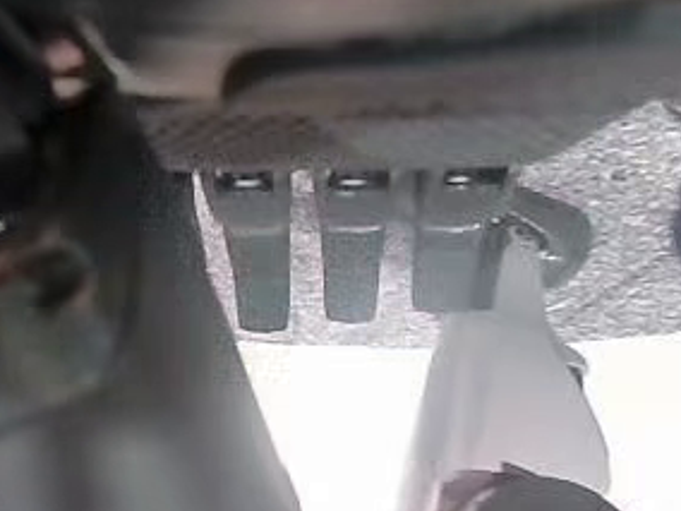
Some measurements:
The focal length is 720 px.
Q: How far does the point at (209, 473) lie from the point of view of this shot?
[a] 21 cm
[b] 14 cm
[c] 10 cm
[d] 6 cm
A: d
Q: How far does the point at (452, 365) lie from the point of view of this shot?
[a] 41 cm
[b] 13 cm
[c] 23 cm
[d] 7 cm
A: a
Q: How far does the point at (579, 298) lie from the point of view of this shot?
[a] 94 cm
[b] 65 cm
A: b
